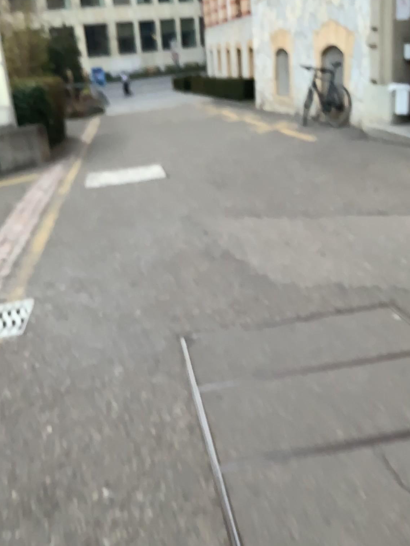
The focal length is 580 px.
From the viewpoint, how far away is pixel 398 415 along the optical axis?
226cm

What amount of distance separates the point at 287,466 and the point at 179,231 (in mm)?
3080

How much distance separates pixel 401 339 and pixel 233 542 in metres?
1.46

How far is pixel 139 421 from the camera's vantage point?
2398 millimetres

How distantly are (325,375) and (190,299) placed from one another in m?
1.18

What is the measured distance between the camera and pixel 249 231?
4.70 meters

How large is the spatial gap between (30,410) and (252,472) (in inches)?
42.5

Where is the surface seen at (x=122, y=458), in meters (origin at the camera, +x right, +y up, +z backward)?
(-0.31, -0.69, -2.17)

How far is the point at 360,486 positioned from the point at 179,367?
1.10 m

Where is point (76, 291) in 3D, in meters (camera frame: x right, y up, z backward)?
(-0.86, -0.12, -3.89)

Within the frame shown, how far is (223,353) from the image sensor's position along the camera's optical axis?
2877 mm

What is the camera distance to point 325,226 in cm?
464

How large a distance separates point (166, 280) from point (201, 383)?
136cm

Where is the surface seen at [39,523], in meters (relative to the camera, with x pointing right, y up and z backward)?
(-0.54, -0.82, -1.90)

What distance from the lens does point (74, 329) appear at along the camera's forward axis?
333cm

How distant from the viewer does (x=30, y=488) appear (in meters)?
2.07

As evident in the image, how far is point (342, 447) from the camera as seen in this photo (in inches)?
83.1

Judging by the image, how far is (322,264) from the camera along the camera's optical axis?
12.7 feet
